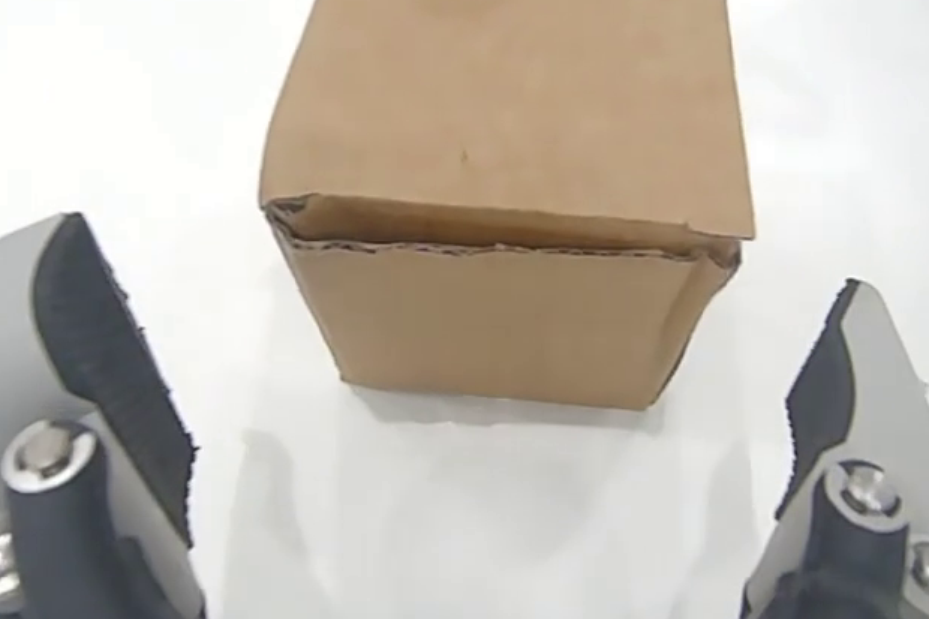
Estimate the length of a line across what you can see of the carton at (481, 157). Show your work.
Physical span ≈ 8.2 cm
Edges: (264, 144), (748, 174)
Span in the image = √((748 − 264)² + (174 − 144)²) = 485 px
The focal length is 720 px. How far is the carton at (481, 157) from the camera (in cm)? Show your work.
Distance from the camera = focal length × physical span ÷ span in the image = 720 × 8.2 ÷ 485 = 12.2 cm
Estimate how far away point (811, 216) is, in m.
0.207
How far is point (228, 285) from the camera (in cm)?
20.8
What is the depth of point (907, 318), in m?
0.189
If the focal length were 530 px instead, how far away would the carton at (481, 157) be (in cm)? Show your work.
Distance from the camera = focal length × physical span ÷ span in the image = 530 × 8.2 ÷ 485 = 9.0 cm
